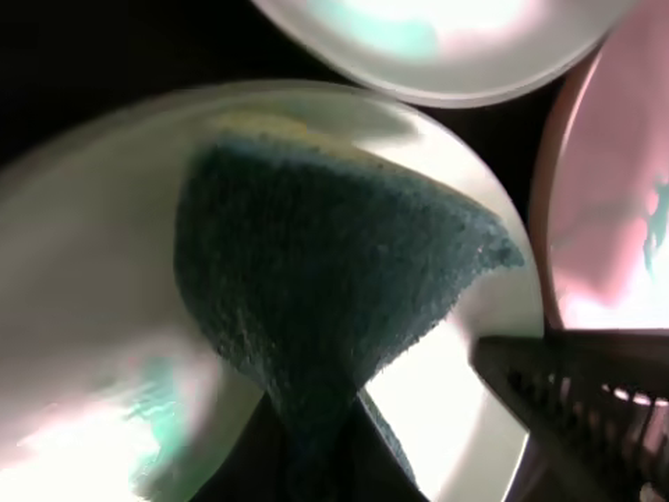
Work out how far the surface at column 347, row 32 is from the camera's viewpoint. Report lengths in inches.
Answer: 4.2
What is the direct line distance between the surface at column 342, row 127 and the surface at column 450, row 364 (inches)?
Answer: 3.9
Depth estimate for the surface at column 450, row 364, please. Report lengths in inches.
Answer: 6.5
